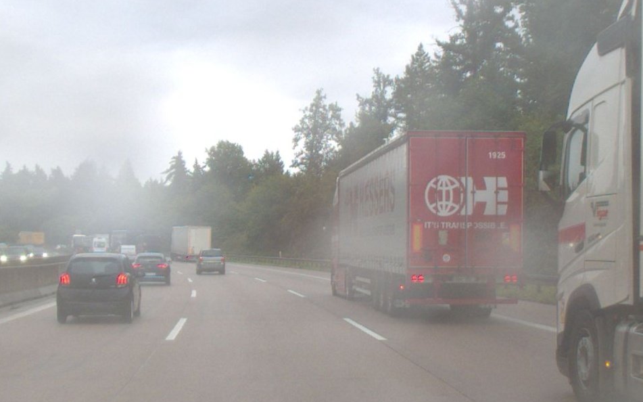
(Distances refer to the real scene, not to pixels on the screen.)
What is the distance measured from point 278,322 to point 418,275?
302cm

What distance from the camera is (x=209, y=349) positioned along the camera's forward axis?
56.6 feet

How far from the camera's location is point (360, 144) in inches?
884

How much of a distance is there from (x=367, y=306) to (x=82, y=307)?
5.75 metres

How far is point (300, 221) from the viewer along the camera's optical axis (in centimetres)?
2241

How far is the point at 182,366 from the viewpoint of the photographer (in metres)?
14.7

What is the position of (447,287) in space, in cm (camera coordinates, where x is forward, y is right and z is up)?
(2253, 260, -169)

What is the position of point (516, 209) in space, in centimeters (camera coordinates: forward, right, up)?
(2268, 402, -17)

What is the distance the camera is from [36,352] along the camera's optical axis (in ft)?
54.8

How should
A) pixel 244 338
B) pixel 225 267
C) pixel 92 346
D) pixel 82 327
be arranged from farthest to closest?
1. pixel 225 267
2. pixel 82 327
3. pixel 244 338
4. pixel 92 346

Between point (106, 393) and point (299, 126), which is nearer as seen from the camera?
point (106, 393)

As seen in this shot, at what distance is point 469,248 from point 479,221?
1.85 feet

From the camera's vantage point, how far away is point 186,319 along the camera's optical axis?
24943 millimetres

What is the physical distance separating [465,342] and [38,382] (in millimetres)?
8447

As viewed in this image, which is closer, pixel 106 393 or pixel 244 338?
pixel 106 393

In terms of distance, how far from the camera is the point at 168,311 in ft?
91.0

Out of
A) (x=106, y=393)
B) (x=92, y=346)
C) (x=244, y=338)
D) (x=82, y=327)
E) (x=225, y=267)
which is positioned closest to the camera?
(x=106, y=393)

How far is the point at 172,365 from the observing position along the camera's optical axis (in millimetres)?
14726

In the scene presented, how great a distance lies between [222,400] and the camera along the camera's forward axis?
11439mm

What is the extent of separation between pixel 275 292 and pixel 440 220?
3660 millimetres

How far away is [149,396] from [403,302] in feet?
37.7

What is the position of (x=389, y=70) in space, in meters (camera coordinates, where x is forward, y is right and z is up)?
(22.46, 1.39, 2.54)

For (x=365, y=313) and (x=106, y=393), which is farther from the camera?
(x=365, y=313)
